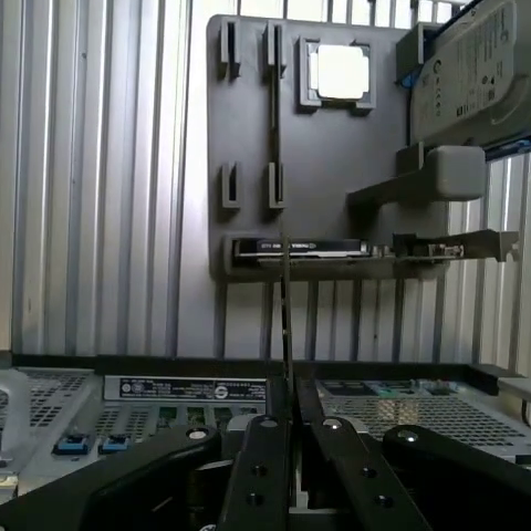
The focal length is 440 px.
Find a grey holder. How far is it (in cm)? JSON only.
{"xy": [11, 382], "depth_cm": 21.5}
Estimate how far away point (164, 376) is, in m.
0.344
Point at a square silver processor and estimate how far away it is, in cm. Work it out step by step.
Location: (339, 69)
Opposite edges: (309, 72), (368, 72)
Span in the image = 368 − 309 = 59 px
Actual span ≈ 5.0 cm
Distance = focal length × actual span ÷ span in the image = 440 × 5.0 ÷ 59 = 37.3 cm
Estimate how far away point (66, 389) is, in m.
0.298
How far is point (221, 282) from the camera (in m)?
0.365
